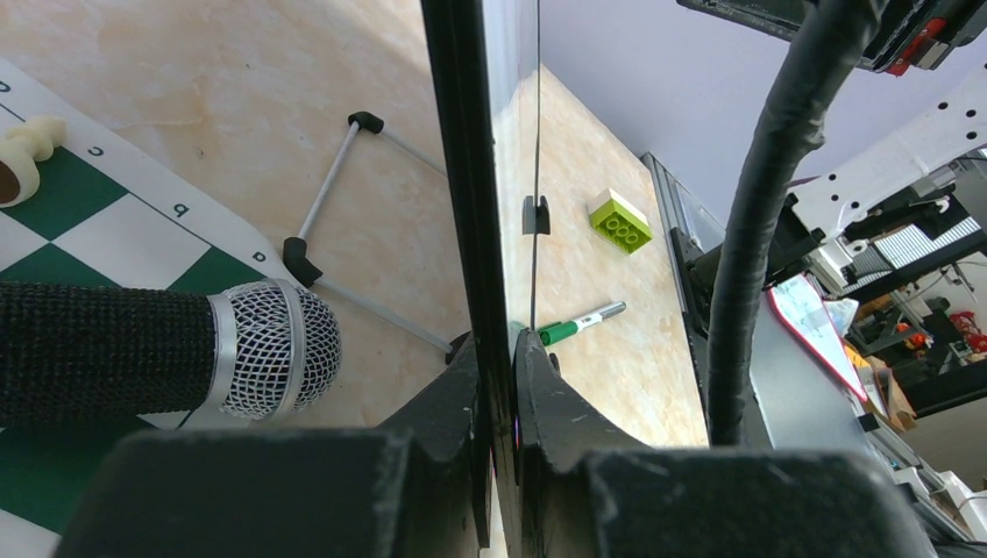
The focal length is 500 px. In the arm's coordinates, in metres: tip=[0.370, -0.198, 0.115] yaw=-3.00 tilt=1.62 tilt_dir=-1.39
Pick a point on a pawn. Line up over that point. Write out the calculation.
Pawn: pixel (32, 140)
Going straight down, the gripper lands at: (347, 461)
Offset right in the picture ≈ -0.150 m
Offset up in the picture ≈ 0.070 m
Picture right, in the arm's axes = (cos(yaw), sin(yaw)) = (cos(-3.00), sin(-3.00)) = (-0.990, -0.141)
Picture up, in the arm's axes = (-sin(yaw), cos(yaw)) = (0.141, -0.990)
Move = offset right · picture right + offset up · picture up = -0.150 · (-0.990, -0.141) + 0.070 · (0.141, -0.990) = (0.158, -0.048) m
Goal = tip + move = (0.370, -0.198) + (0.158, -0.048) = (0.528, -0.246) m
Distance to move = √(0.158² + (-0.048)²) = 0.165 m
Already lined up (within 0.02 m)? 0.165 ≥ 0.02, so no
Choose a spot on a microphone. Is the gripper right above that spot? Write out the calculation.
Microphone: pixel (114, 351)
Going straight down, the gripper lands at: (347, 461)
Offset right in the picture ≈ -0.090 m
Offset up in the picture ≈ -0.008 m (measured parallel to the ground, though from here the point appears above the landing spot)
Picture right, in the arm's axes = (cos(yaw), sin(yaw)) = (cos(-3.00), sin(-3.00)) = (-0.990, -0.141)
Picture up, in the arm's axes = (-sin(yaw), cos(yaw)) = (0.141, -0.990)
Move = offset right · picture right + offset up · picture up = -0.090 · (-0.990, -0.141) + (-0.008) · (0.141, -0.990) = (0.088, 0.021) m
Goal = tip + move = (0.370, -0.198) + (0.088, 0.021) = (0.458, -0.177) m
Distance to move = √(0.088² + 0.021²) = 0.090 m
Lined up (within 0.02 m)? 0.090 ≥ 0.02, so no
